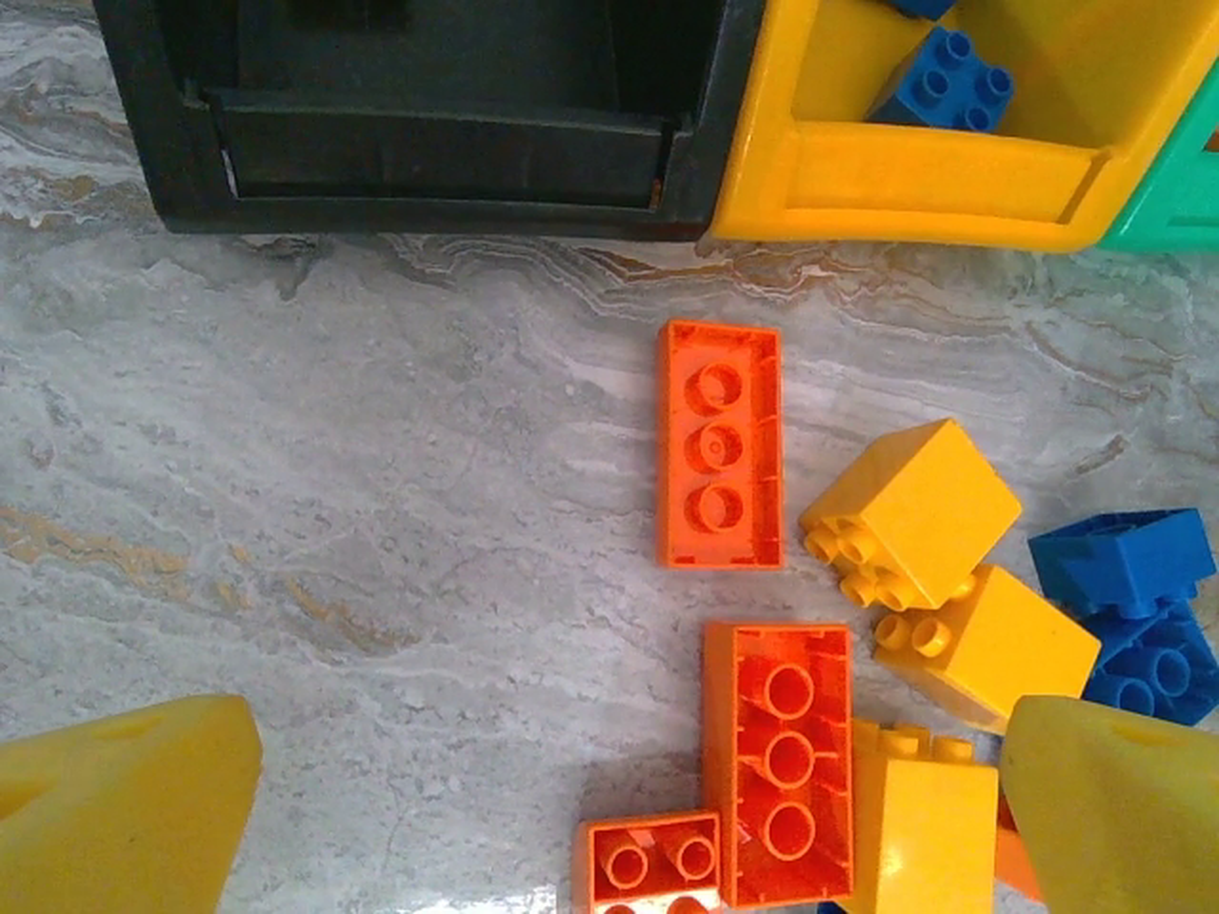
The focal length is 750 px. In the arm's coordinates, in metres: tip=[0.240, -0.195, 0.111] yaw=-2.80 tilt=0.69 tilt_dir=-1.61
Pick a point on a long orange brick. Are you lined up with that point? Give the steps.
Long orange brick: at (720, 473)
Where the gripper would land, going straight down: (517, 669)
Offset right in the picture ≈ 0.052 m
Offset up in the picture ≈ 0.050 m
Picture right, in the arm's axes = (cos(yaw), sin(yaw)) = (cos(-2.80), sin(-2.80)) = (-0.942, -0.335)
Picture up, in the arm's axes = (-sin(yaw), cos(yaw)) = (0.335, -0.942)
Move = offset right × picture right + offset up × picture up = 0.052 × (-0.942, -0.335) + 0.050 × (0.335, -0.942) = (-0.032, -0.065) m
Target = tip + move = (0.240, -0.195) + (-0.032, -0.065) = (0.208, -0.260) m
Length of the move = √((-0.032)² + (-0.065)²) = 0.072 m
Lined up (within 0.02 m)? 0.072 ≥ 0.02, so no
